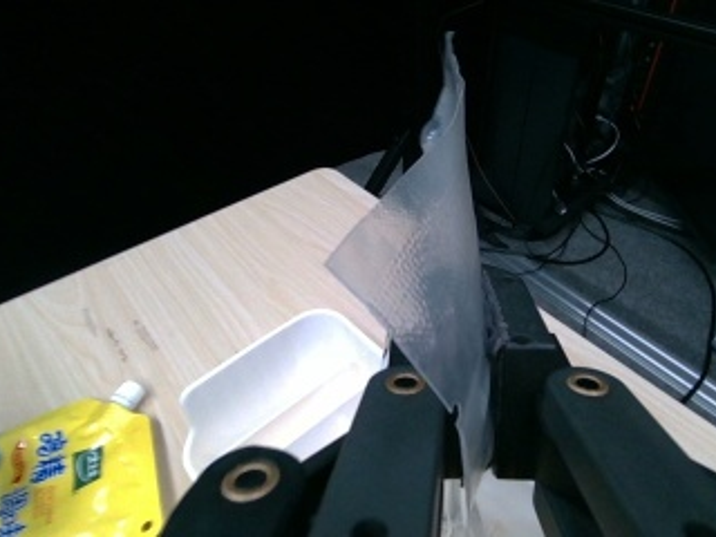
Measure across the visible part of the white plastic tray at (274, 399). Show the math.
Physical span ≈ 15.1 cm
Edges: (185, 460), (373, 342)
Apparent span = √((373 − 185)² + (460 − 342)²) = 222 px
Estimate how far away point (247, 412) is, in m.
0.369
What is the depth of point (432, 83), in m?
1.346
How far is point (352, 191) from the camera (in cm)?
65.2
